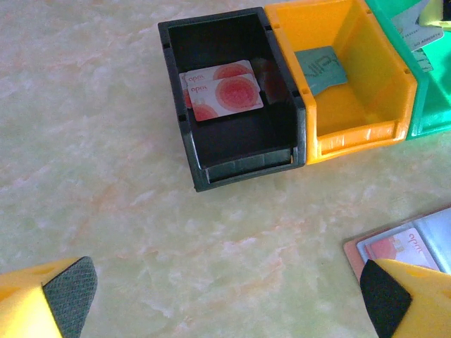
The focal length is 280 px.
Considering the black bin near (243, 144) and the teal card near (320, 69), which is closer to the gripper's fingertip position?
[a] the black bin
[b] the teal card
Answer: [a] the black bin
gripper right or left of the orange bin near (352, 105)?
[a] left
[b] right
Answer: [a] left
